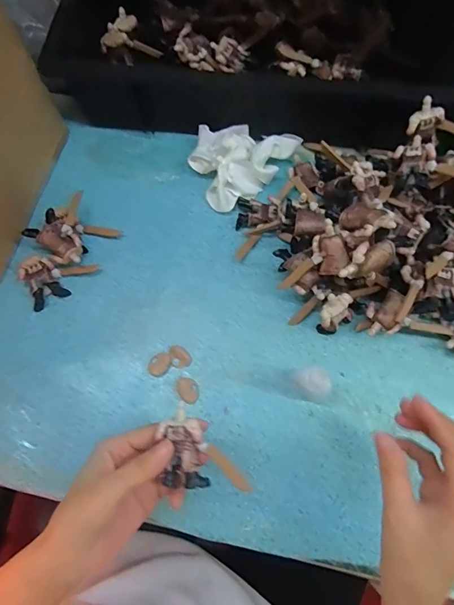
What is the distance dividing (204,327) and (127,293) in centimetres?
9.1

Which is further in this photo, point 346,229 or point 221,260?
point 221,260

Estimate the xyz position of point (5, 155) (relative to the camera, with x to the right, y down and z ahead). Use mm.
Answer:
(-215, -142, 376)

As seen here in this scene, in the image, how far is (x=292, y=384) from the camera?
383 mm

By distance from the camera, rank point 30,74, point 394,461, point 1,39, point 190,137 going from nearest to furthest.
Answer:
1. point 394,461
2. point 1,39
3. point 30,74
4. point 190,137

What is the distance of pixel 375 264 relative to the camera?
1.074 ft

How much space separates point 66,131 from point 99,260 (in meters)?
0.17

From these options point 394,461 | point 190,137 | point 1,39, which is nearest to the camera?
point 394,461

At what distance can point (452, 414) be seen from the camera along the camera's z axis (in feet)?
1.22

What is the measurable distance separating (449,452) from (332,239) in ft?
0.61

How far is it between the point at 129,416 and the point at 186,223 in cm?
21.1

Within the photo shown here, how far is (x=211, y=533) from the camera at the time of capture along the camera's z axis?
13.58 inches

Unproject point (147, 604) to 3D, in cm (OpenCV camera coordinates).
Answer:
(-7.3, 27.7, 35.6)

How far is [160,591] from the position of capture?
37.9cm

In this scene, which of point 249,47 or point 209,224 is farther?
point 249,47

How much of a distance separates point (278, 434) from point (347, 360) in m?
0.10

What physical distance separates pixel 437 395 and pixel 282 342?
15.8cm

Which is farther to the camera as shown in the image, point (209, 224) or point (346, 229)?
point (209, 224)

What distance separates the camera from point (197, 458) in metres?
0.28

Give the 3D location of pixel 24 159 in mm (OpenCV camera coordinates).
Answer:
(-211, -149, 405)

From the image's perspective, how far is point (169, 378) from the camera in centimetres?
38.3

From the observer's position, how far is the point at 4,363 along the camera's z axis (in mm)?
393

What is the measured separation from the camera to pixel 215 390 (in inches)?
15.01
